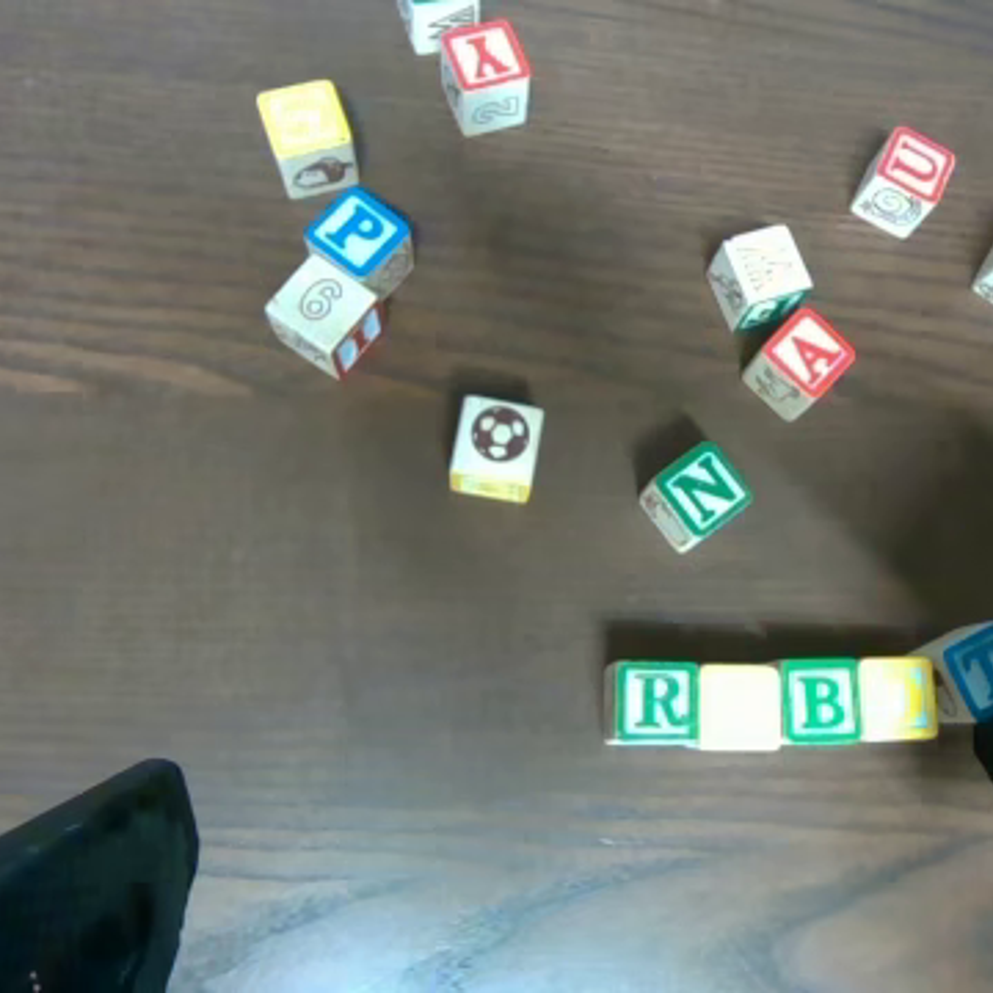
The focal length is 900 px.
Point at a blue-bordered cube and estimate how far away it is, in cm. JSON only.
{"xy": [357, 235], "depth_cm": 33.9}
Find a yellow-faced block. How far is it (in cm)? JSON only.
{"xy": [737, 688], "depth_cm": 32.2}
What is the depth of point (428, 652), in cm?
33.7
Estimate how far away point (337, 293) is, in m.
0.332
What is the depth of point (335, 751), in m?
0.323
